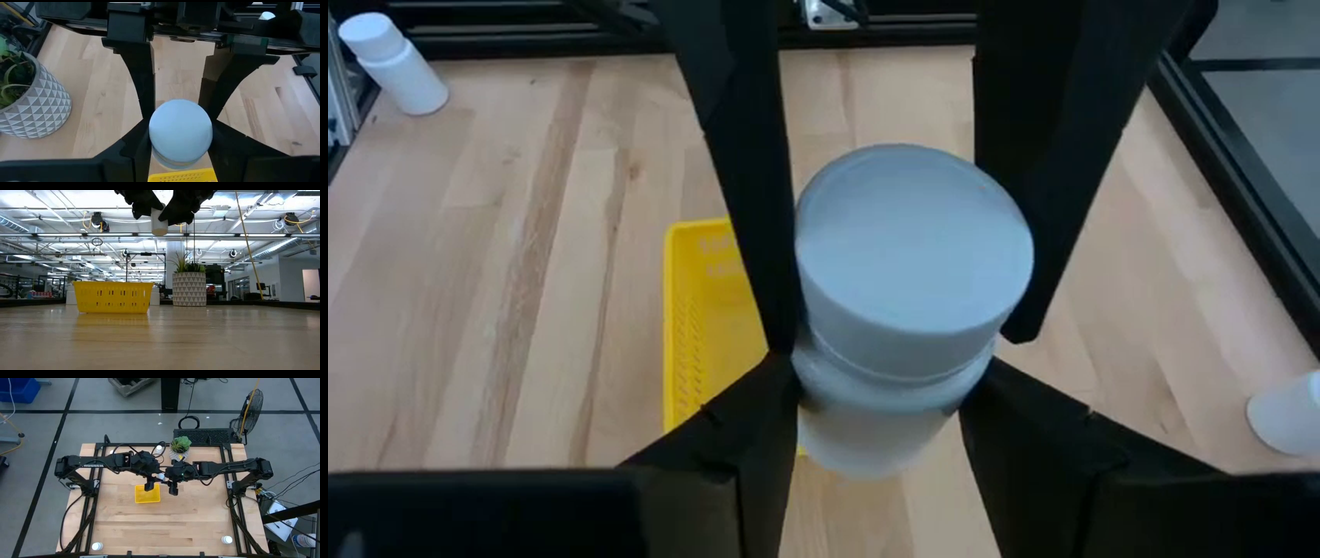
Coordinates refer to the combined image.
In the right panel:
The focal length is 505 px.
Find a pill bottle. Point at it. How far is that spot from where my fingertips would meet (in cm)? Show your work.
Where the fingertips would meet: at (874, 367), depth ~ 10.9 cm
Pill bottle: at (909, 303), depth ~ 6.6 cm
Forward = object depth - fingertip depth = 6.6 - 10.9 = -4.3 cm
Right of the fingertips ~ 0.1 cm
Down from the fingertips ~ -1.6 cm
Distance = sqrt(forward**2 + right**2 + down**2) = sqrt((-4.3)**2 + 0.1**2 + (-1.6)**2) = 4.6 cm
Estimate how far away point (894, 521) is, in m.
0.286
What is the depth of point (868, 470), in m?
0.116
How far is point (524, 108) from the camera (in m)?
0.444
